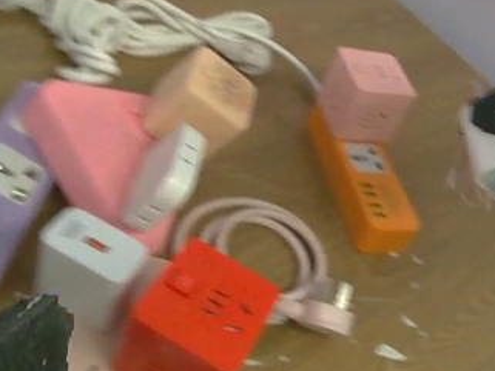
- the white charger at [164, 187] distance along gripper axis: 222 mm
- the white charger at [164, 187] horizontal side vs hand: Left
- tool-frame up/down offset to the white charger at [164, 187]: 115 mm down
